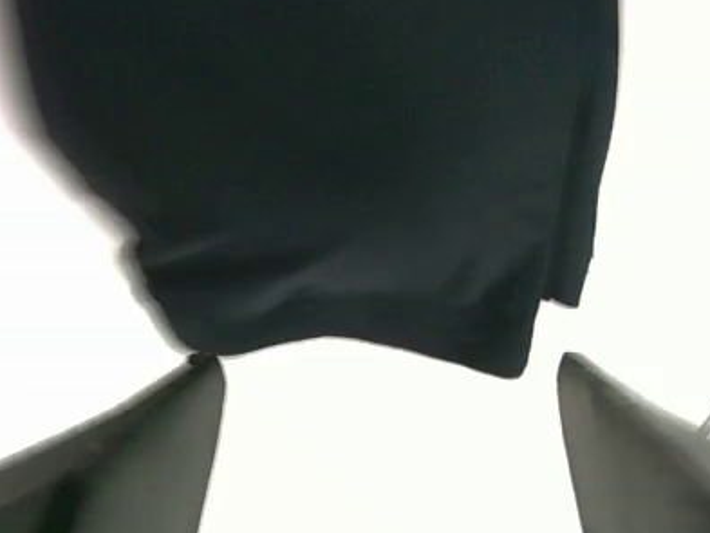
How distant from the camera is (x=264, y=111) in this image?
0.667 ft

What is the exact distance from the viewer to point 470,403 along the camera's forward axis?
0.853 ft

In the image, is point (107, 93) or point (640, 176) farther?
point (640, 176)

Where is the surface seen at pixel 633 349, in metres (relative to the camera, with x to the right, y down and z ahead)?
(0.110, 0.033, 0.273)

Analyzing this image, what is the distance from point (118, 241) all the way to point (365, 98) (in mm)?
85

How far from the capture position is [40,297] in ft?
0.69

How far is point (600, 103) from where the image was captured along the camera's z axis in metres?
0.23

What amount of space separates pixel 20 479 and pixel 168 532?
44 mm

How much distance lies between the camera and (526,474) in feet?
0.90

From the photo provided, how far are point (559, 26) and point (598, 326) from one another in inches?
4.49

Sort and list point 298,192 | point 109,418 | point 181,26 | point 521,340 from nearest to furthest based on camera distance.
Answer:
point 109,418, point 181,26, point 298,192, point 521,340

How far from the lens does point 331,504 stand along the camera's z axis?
0.26 meters

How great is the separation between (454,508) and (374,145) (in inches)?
5.77

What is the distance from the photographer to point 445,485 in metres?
0.27

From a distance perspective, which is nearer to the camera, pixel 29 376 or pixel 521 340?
pixel 29 376

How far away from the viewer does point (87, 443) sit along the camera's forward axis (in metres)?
0.10

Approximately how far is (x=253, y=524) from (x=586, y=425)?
15.4 centimetres

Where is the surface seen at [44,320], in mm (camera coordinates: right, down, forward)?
(-93, 16, 214)

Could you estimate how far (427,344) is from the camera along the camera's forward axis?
24.5 cm

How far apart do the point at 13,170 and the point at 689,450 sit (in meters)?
0.18

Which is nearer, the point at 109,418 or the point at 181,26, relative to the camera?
the point at 109,418

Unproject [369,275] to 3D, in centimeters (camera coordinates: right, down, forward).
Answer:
(0.5, 0.3, 22.7)

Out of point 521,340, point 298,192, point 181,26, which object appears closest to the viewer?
point 181,26
